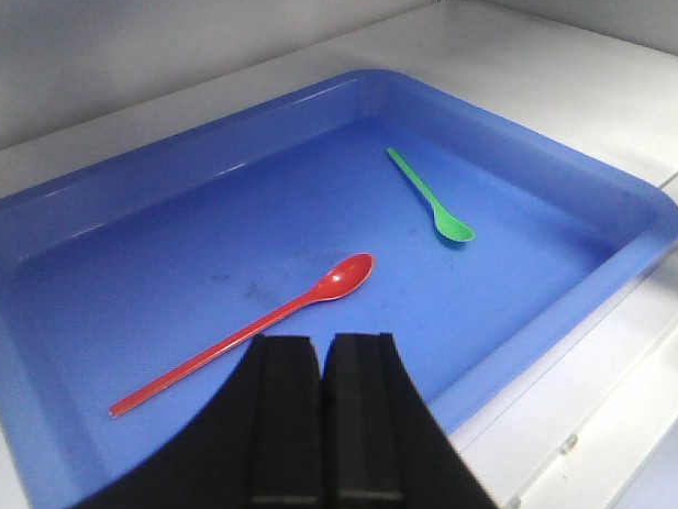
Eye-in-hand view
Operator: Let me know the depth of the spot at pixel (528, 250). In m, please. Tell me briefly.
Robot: The spot at pixel (528, 250) sits 0.309 metres from the camera.
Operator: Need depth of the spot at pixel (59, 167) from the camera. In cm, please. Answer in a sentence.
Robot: Along the camera's viewing axis, the spot at pixel (59, 167) is 38.9 centimetres out.
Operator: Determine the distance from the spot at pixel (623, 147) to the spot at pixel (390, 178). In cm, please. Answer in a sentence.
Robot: The segment joining the spot at pixel (623, 147) and the spot at pixel (390, 178) has a length of 17.4 centimetres.
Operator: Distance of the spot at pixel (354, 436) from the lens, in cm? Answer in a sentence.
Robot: Seen from the camera, the spot at pixel (354, 436) lies at a depth of 8.6 centimetres.
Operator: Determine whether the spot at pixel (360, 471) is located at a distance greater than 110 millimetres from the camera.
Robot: No
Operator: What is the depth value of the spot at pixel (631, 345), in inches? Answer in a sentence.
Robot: The camera is separated from the spot at pixel (631, 345) by 10.4 inches.
